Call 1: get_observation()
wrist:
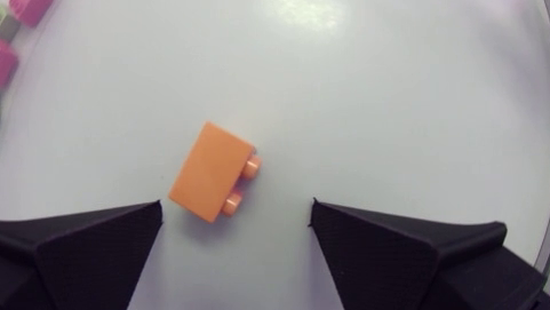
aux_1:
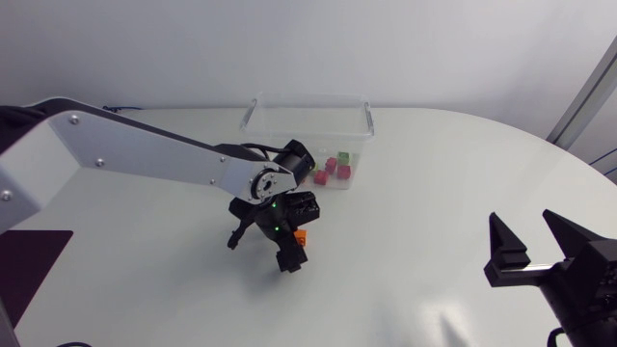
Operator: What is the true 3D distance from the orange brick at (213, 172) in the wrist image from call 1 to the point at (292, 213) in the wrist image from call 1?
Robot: 4.6 cm
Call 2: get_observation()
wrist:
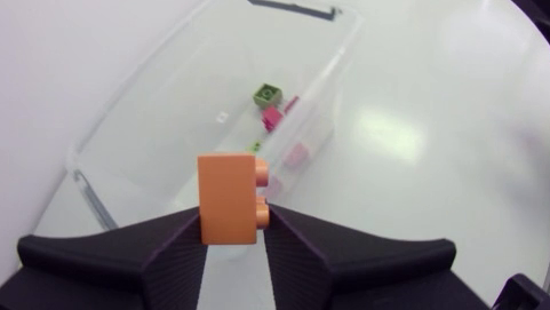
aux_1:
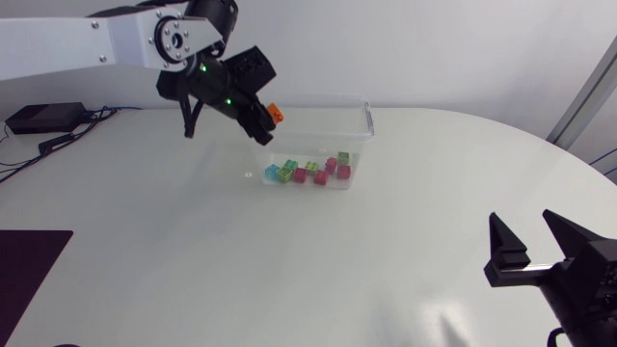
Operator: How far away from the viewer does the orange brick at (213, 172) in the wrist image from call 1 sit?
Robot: 9.0 cm
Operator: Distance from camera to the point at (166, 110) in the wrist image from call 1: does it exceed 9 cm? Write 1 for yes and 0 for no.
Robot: 1
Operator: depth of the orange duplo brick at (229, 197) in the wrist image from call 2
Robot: 9.1 cm
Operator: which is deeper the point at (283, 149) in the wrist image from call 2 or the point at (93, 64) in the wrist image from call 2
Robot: The point at (93, 64) in the wrist image from call 2
